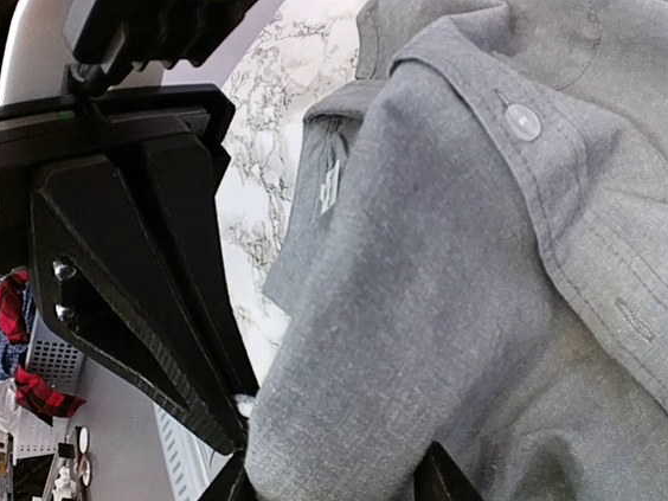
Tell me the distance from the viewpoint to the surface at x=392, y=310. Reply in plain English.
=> 8.5cm or so.
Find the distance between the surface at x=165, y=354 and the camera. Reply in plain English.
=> Estimated at 8.6cm.
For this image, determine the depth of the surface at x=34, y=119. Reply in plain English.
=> Approximately 8.2cm.
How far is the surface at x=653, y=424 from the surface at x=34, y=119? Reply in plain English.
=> About 20.5cm.
